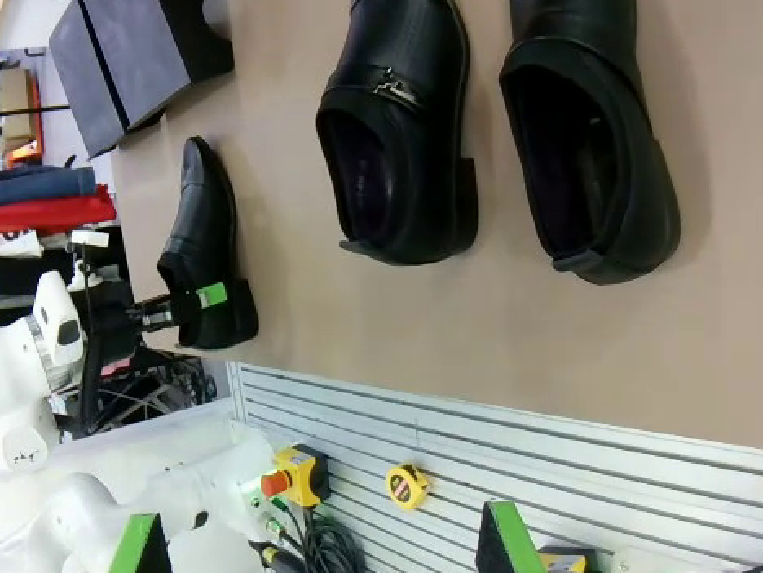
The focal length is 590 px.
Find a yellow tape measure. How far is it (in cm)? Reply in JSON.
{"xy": [405, 482], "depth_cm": 76.0}
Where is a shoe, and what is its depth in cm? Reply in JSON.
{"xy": [395, 98], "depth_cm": 37.6}
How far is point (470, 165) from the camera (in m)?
0.42
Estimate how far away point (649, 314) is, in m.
0.34
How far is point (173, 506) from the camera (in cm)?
94.9
